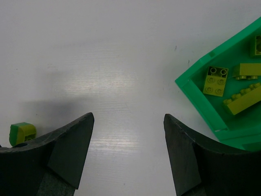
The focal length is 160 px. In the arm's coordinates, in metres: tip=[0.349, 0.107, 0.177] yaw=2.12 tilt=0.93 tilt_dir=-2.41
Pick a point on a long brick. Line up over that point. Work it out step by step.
Long brick: pixel (243, 98)
Where the gripper would land: (151, 109)
Gap right in the image ≈ 0.146 m
Gap up in the image ≈ 0.021 m
Image right, in the arm's axes = (cos(yaw), sin(yaw)) = (cos(2.12), sin(2.12)) = (-0.522, 0.853)
Image up, in the arm's axes = (-sin(yaw), cos(yaw)) = (-0.853, -0.522)
Move = gap right × image right + gap up × image up = 0.146 × (-0.522, 0.853) + 0.021 × (-0.853, -0.522) = (-0.094, 0.114) m
New position = tip + move = (0.349, 0.107) + (-0.094, 0.114) = (0.255, 0.221) m
Length of the move = √((-0.094)² + 0.114²) = 0.148 m
Lined up already (within 0.02 m)? 0.148 ≥ 0.02, so no
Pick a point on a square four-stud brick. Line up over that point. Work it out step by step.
Square four-stud brick: pixel (215, 80)
Where the gripper would land: (151, 109)
Gap right in the image ≈ 0.109 m
Gap up in the image ≈ 0.049 m
Image right, in the arm's axes = (cos(yaw), sin(yaw)) = (cos(2.12), sin(2.12)) = (-0.522, 0.853)
Image up, in the arm's axes = (-sin(yaw), cos(yaw)) = (-0.853, -0.522)
Move = gap right × image right + gap up × image up = 0.109 × (-0.522, 0.853) + 0.049 × (-0.853, -0.522) = (-0.099, 0.067) m
New position = tip + move = (0.349, 0.107) + (-0.099, 0.067) = (0.250, 0.174) m
Length of the move = √((-0.099)² + 0.067²) = 0.120 m
Lined up already (within 0.02 m)? 0.120 ≥ 0.02, so no
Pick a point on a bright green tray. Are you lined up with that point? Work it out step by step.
Bright green tray: pixel (196, 93)
Where the gripper would land: (151, 109)
Gap right in the image ≈ 0.075 m
Gap up in the image ≈ 0.027 m
Image right, in the arm's axes = (cos(yaw), sin(yaw)) = (cos(2.12), sin(2.12)) = (-0.522, 0.853)
Image up, in the arm's axes = (-sin(yaw), cos(yaw)) = (-0.853, -0.522)
Move = gap right × image right + gap up × image up = 0.075 × (-0.522, 0.853) + 0.027 × (-0.853, -0.522) = (-0.062, 0.050) m
New position = tip + move = (0.349, 0.107) + (-0.062, 0.050) = (0.287, 0.157) m
Length of the move = √((-0.062)² + 0.050²) = 0.080 m
Lined up (within 0.02 m)? 0.080 ≥ 0.02, so no
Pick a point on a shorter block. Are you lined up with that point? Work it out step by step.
Shorter block: pixel (248, 70)
Where the gripper would land: (151, 109)
Gap right in the image ≈ 0.155 m
Gap up in the image ≈ 0.063 m
Image right, in the arm's axes = (cos(yaw), sin(yaw)) = (cos(2.12), sin(2.12)) = (-0.522, 0.853)
Image up, in the arm's axes = (-sin(yaw), cos(yaw)) = (-0.853, -0.522)
Move = gap right × image right + gap up × image up = 0.155 × (-0.522, 0.853) + 0.063 × (-0.853, -0.522) = (-0.135, 0.099) m
New position = tip + move = (0.349, 0.107) + (-0.135, 0.099) = (0.214, 0.206) m
Length of the move = √((-0.135)² + 0.099²) = 0.167 m
Lined up (within 0.02 m)? 0.167 ≥ 0.02, so no
